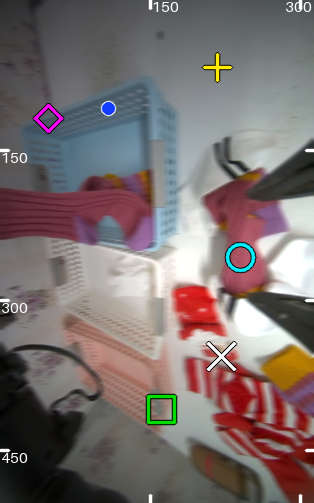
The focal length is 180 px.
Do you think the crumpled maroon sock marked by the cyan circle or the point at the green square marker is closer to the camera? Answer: crumpled maroon sock marked by the cyan circle
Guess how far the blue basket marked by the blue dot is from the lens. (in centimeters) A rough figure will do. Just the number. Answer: 26
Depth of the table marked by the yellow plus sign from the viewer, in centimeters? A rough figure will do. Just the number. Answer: 23
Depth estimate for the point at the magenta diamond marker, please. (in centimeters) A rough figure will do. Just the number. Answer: 29
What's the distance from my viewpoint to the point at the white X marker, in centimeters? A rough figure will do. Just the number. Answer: 33
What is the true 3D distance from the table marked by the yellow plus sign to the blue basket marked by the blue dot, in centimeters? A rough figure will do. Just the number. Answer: 15
